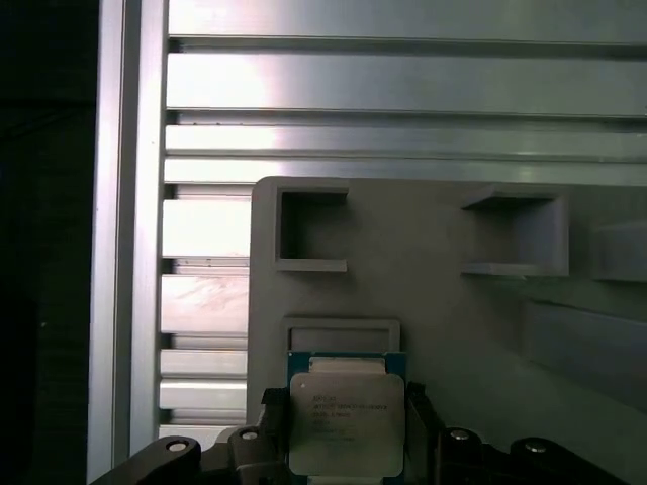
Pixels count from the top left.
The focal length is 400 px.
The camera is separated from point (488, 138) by 21.6 cm.
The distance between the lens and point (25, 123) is 101.8 cm.
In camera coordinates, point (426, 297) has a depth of 20.6 cm.
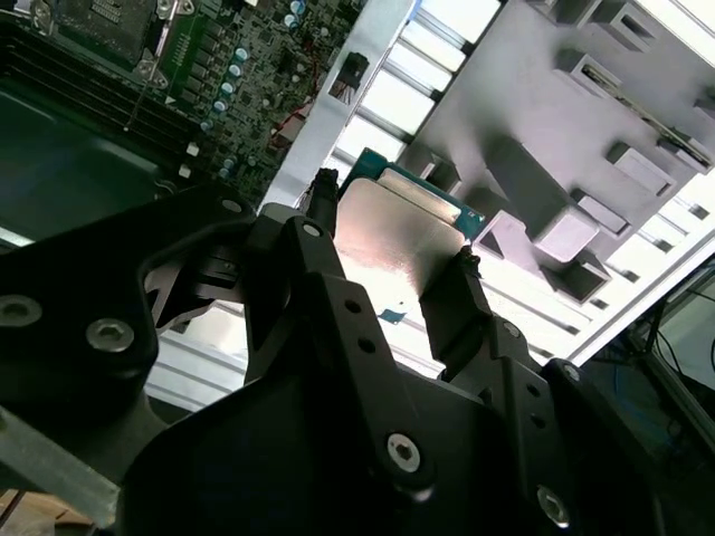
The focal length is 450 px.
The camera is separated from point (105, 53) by 31.1 cm.
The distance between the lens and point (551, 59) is 32.5 cm.
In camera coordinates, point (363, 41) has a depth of 17.4 cm.
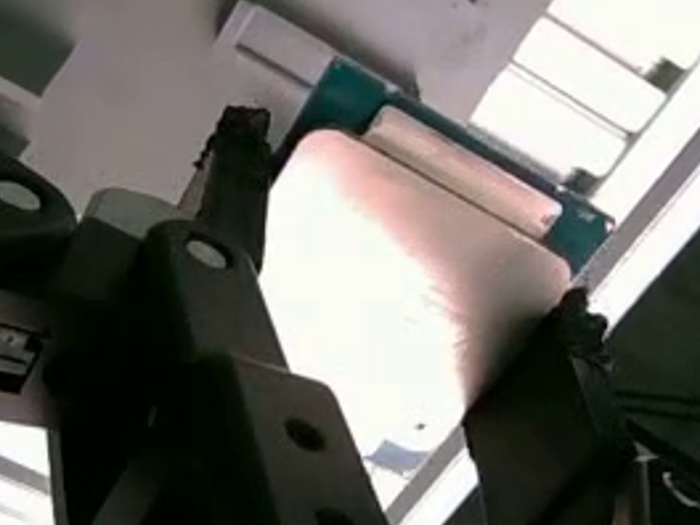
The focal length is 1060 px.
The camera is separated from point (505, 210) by 14.0 cm.
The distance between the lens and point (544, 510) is 13.2 cm.
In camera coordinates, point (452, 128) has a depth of 13.8 cm.
